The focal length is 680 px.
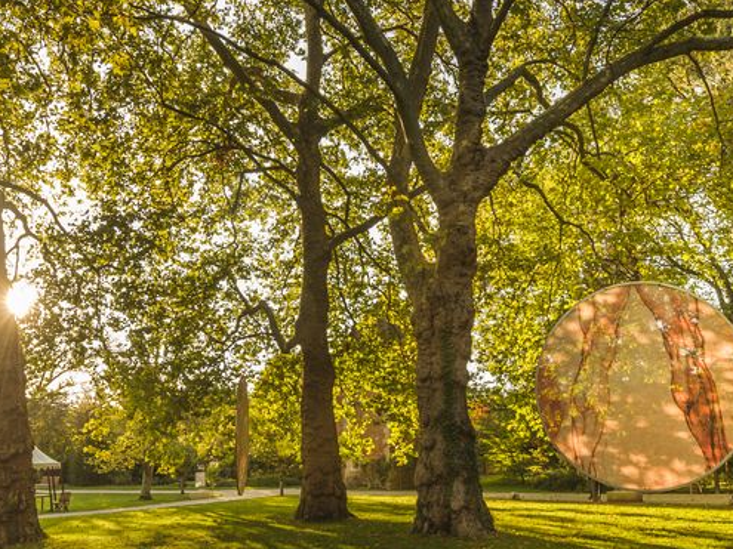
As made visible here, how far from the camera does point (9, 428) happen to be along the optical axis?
12.9m

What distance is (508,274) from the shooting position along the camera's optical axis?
15308mm

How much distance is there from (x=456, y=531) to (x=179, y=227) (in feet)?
29.7

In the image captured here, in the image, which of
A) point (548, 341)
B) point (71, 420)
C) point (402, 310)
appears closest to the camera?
point (548, 341)

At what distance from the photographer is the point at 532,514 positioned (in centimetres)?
1690

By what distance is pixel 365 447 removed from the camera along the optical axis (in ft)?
70.2

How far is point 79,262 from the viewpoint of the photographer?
1377cm

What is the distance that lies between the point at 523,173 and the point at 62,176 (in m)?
10.6

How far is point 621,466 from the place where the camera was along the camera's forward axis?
378 inches

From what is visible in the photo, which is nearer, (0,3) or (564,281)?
(0,3)

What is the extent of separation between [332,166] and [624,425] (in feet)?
35.1

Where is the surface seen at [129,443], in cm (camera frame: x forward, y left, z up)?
(2971, 1031, -745)

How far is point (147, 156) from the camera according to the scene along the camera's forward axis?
48.8ft

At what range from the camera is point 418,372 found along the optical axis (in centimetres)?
1289

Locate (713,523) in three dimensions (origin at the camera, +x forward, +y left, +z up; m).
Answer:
(13.66, -7.37, -5.29)

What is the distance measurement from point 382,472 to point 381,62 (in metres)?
28.2

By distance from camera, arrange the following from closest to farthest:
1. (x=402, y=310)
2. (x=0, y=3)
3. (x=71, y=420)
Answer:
(x=0, y=3)
(x=402, y=310)
(x=71, y=420)

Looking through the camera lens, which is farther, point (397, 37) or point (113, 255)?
point (397, 37)

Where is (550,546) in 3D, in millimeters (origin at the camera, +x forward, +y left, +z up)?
(10691, -3032, -4496)

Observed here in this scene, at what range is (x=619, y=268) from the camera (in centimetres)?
1311

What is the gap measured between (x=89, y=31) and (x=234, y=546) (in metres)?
8.75

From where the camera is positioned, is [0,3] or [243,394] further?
[243,394]

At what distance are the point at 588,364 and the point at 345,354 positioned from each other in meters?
7.74
